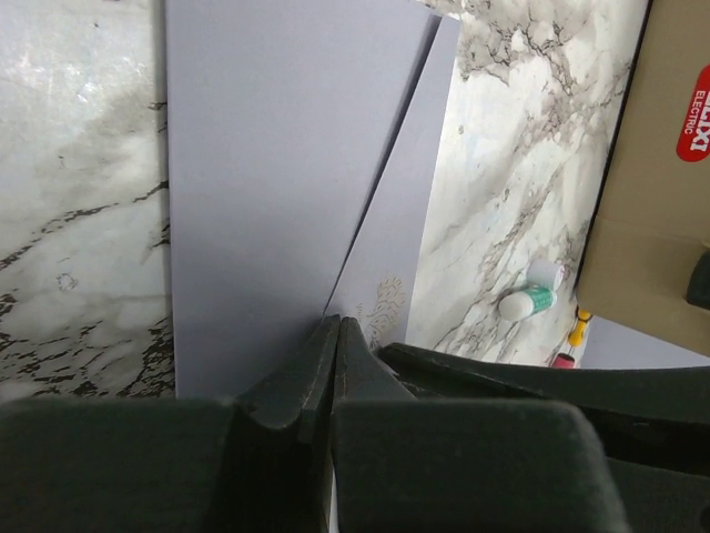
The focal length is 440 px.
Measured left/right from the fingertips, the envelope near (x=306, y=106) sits 7 millimetres to the left.
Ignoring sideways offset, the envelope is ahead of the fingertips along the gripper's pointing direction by 29 millimetres.
